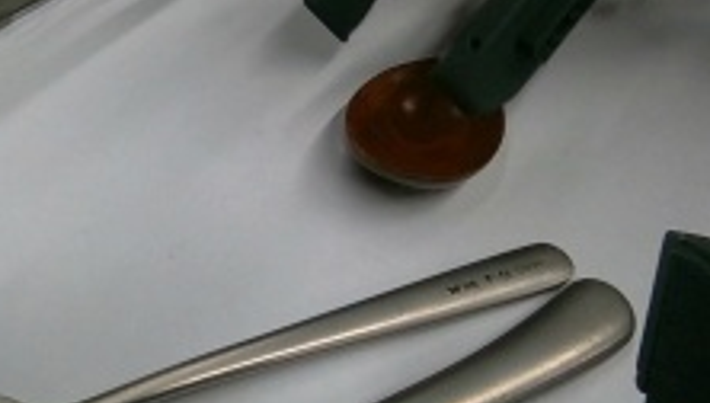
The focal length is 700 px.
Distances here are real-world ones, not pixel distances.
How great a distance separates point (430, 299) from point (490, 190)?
4.8cm

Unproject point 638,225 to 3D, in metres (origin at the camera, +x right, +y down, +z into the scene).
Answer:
(0.077, 0.007, 0.208)

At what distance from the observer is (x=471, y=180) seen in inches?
8.10

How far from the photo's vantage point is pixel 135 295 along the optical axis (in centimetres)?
15.3

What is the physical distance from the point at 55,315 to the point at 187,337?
0.097 feet

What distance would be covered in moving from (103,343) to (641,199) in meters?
0.16

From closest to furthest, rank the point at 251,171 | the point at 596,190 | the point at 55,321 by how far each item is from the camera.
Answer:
the point at 55,321, the point at 251,171, the point at 596,190

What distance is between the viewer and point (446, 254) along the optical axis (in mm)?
184

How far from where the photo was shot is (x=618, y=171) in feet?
0.73

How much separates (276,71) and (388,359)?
0.10m

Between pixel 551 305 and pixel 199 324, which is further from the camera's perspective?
pixel 551 305

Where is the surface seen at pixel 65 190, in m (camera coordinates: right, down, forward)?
(-0.074, -0.003, 0.169)

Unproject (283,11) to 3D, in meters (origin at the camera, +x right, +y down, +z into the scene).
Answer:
(-0.026, -0.068, 0.246)

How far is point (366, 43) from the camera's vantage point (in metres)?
0.24

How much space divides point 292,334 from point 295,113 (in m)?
0.08

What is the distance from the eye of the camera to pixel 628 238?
203mm

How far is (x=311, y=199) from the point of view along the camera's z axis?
186mm

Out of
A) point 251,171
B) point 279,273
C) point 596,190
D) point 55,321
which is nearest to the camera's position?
point 55,321

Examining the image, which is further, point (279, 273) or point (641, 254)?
point (641, 254)

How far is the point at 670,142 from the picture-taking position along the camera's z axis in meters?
0.24

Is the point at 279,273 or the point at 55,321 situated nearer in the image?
the point at 55,321

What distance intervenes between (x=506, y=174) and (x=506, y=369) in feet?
0.23

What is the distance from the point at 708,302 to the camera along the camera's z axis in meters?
0.08
